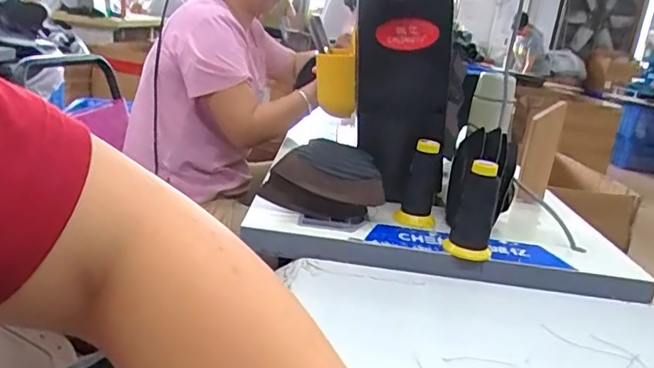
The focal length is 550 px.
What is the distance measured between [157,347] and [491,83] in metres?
0.793

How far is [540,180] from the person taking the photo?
100.1 cm

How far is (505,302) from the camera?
2.039 ft

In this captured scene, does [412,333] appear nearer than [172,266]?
No

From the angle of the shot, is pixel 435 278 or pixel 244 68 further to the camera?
pixel 244 68

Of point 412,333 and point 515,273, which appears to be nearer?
point 412,333

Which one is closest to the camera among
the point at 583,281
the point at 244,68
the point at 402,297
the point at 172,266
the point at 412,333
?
the point at 172,266

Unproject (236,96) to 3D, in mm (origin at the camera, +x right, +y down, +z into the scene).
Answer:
(-180, -173, 1088)

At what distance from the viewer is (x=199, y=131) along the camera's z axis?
1.105 metres

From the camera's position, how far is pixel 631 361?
1.785 feet

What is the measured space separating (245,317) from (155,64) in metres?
0.958

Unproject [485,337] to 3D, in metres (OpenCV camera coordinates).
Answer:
(0.157, 0.152, 0.544)

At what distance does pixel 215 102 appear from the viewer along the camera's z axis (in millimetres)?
1095

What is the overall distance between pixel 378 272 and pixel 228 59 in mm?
587

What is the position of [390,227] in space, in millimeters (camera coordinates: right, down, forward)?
(85, 58, 738)

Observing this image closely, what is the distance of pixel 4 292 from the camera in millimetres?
208

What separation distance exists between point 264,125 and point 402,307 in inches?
25.82

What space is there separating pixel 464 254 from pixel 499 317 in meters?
0.119

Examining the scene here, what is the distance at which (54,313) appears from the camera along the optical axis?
9.09 inches

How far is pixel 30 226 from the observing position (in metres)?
0.200

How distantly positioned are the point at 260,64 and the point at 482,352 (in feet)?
2.897

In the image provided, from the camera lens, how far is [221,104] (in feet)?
3.593

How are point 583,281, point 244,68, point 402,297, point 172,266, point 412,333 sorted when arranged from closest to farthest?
point 172,266 < point 412,333 < point 402,297 < point 583,281 < point 244,68
